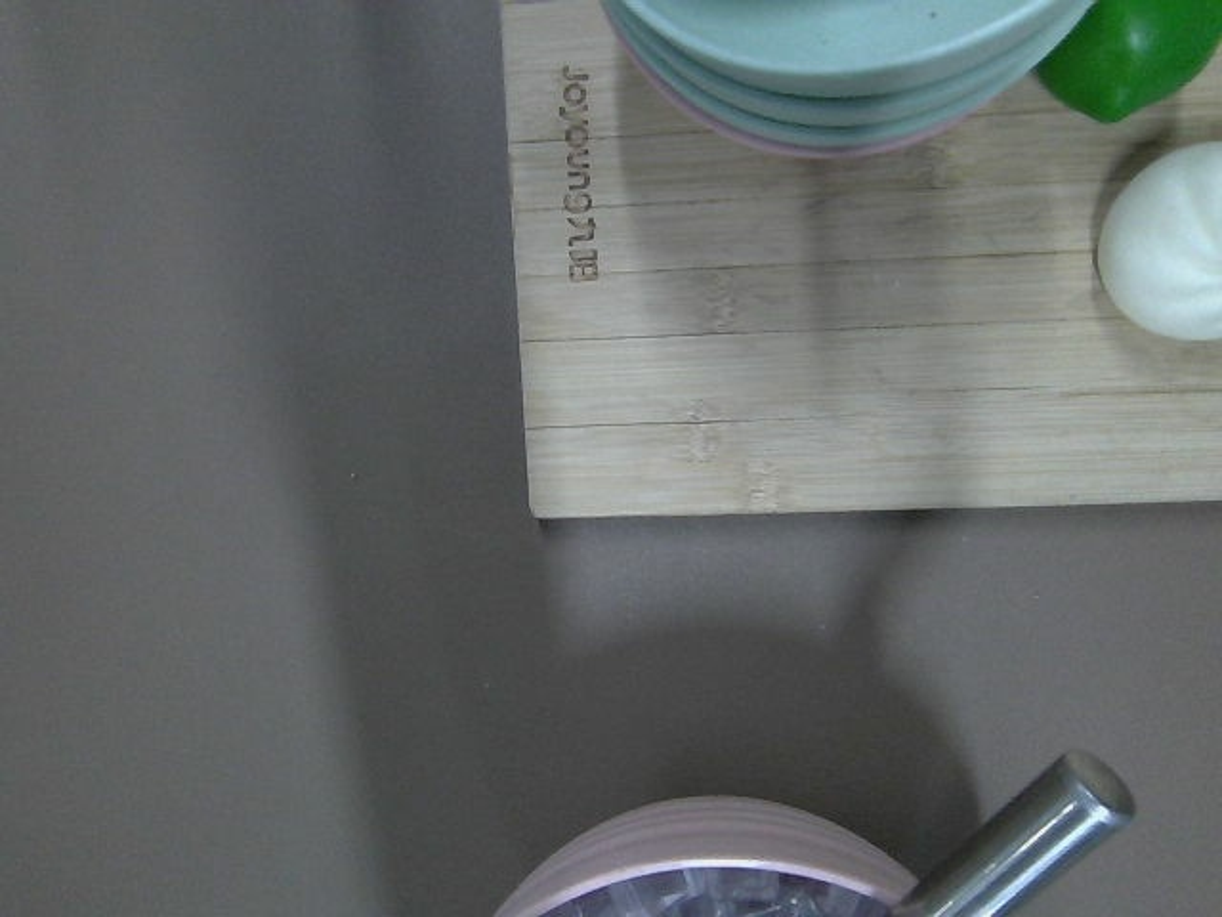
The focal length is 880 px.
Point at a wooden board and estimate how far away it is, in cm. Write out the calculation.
Location: (881, 333)
Edges: (516, 258), (1091, 258)
Apparent size = 1091 − 516 = 575 px
Actual size ≈ 19.4 cm
Depth = focal length × actual size / apparent size = 880 × 19.4 / 575 = 29.7 cm
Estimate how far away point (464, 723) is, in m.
0.35
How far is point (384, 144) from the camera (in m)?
0.32
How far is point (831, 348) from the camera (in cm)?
30.5
